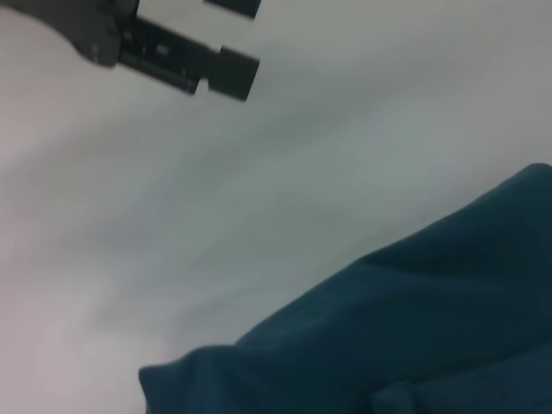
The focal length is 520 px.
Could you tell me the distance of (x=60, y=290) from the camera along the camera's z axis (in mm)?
305

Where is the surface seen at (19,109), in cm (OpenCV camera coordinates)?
(-19.2, -7.3, 38.7)

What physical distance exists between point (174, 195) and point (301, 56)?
0.461 feet

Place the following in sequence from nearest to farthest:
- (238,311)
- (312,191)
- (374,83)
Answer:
(238,311), (312,191), (374,83)

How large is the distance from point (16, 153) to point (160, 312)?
16.7 centimetres

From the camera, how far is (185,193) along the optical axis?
329mm

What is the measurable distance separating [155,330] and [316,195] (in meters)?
0.121

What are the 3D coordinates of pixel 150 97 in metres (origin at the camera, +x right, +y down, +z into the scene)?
(-0.094, -0.080, 0.377)

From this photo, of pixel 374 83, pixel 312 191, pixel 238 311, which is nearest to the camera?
pixel 238 311

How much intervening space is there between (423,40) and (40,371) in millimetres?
322

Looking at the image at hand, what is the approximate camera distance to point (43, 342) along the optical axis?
0.289 meters

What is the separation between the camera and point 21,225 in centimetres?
33.2

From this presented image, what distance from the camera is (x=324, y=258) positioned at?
0.959 ft

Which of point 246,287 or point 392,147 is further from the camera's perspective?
point 392,147

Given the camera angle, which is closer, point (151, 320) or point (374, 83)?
point (151, 320)

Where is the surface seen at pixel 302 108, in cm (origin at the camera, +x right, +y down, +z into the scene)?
(1.5, -6.8, 35.5)

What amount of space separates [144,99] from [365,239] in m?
0.192

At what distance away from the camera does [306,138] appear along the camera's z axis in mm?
341

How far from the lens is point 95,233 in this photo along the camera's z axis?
1.057 feet

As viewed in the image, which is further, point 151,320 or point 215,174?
point 215,174

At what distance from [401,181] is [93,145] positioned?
0.207m

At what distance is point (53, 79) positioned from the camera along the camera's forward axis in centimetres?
39.9

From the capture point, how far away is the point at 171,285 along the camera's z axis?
297 millimetres
